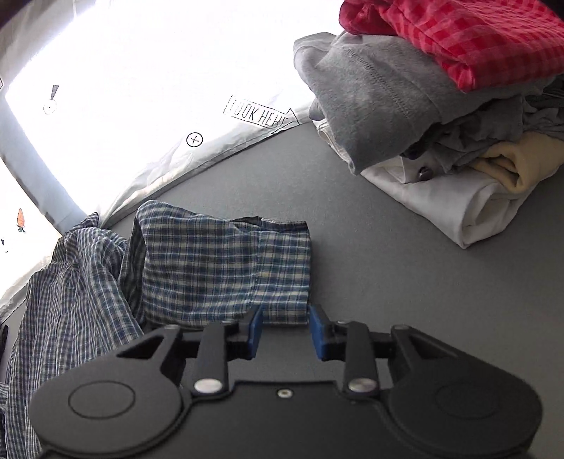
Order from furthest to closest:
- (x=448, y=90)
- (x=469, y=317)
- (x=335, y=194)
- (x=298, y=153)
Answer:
(x=298, y=153), (x=335, y=194), (x=469, y=317), (x=448, y=90)

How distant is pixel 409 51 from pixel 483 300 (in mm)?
186

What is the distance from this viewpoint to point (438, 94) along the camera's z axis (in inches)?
4.96

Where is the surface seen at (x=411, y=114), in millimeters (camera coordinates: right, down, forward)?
(78, -82, 138)

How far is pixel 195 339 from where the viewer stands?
8.4cm

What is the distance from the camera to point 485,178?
0.161m

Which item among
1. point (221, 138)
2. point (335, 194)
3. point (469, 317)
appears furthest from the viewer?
point (221, 138)

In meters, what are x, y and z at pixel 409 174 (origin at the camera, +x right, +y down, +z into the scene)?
(0.112, -0.065, 0.217)

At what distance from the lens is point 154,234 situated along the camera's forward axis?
8.37 inches

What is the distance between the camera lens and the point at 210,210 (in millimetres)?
335

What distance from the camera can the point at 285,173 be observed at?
0.337 m

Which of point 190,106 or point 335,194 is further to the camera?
point 190,106

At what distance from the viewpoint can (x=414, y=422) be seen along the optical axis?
0.133 ft

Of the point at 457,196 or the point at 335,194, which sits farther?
the point at 335,194

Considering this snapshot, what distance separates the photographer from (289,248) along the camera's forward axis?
0.213m

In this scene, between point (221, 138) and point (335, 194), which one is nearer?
point (335, 194)

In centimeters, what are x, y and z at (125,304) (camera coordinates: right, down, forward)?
(-14.3, 5.3, 19.6)

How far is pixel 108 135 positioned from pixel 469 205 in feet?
1.634

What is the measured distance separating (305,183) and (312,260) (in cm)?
11.6

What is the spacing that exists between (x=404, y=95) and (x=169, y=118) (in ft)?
1.271

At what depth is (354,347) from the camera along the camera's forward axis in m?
0.076

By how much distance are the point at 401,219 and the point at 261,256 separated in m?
0.132

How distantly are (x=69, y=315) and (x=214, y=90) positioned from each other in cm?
42.6
